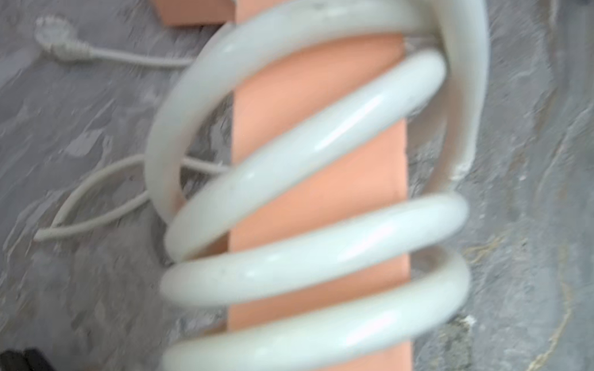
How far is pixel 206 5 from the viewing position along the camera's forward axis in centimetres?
34.1

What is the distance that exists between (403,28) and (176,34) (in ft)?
1.16

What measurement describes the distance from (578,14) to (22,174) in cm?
50.7

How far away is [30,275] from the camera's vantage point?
309mm

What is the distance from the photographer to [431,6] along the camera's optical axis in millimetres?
62

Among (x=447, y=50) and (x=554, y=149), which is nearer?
(x=447, y=50)

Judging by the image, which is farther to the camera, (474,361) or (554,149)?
(554,149)

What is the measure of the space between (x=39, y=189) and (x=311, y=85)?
0.34 m

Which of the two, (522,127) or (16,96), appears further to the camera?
(16,96)

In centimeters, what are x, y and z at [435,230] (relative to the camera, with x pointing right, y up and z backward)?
(2.3, -0.7, -6.1)

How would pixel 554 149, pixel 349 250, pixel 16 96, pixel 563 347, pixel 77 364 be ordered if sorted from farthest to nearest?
1. pixel 16 96
2. pixel 554 149
3. pixel 77 364
4. pixel 563 347
5. pixel 349 250

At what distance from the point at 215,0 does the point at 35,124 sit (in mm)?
188

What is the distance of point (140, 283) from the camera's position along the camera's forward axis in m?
0.30

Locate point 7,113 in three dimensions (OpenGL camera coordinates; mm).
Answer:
(-256, 58, -364)

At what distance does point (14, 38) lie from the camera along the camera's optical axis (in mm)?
394

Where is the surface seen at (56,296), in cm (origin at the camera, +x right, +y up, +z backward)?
(-18.2, -8.0, -30.1)

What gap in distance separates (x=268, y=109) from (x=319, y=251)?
25mm

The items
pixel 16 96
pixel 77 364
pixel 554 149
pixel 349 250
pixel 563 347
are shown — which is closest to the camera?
pixel 349 250

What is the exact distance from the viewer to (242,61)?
2.55 inches

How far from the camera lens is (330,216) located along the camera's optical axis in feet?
0.21

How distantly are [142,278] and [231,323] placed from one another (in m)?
0.27

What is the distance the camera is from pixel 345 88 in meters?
0.07

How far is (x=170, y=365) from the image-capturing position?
0.06m
